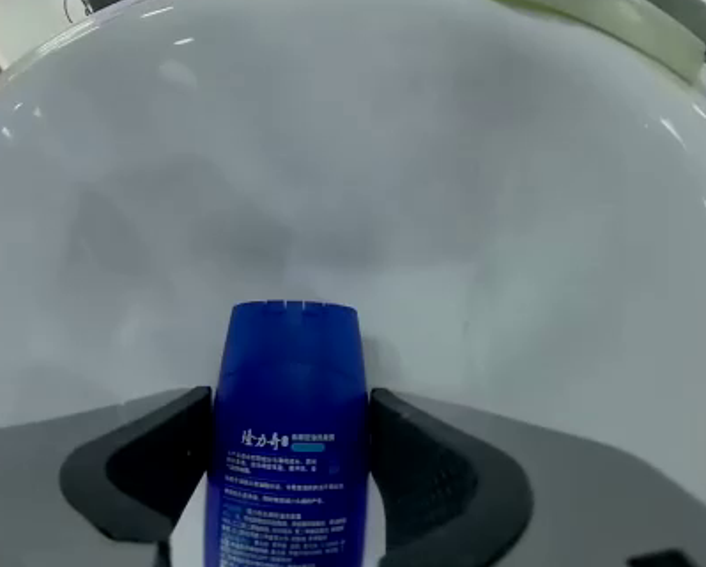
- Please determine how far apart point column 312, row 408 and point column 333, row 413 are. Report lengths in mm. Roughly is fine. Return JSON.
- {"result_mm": 7}
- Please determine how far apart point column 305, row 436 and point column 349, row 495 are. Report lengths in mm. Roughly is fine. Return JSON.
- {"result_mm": 24}
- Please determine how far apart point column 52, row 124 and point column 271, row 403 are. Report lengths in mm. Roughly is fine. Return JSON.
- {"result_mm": 220}
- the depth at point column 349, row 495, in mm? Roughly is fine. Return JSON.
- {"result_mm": 71}
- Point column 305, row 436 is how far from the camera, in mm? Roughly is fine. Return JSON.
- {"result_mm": 70}
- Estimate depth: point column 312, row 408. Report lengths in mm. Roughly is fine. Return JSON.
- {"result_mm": 73}
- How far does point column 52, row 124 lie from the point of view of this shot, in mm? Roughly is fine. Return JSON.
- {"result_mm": 88}
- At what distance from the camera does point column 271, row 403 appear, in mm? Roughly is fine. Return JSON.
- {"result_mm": 72}
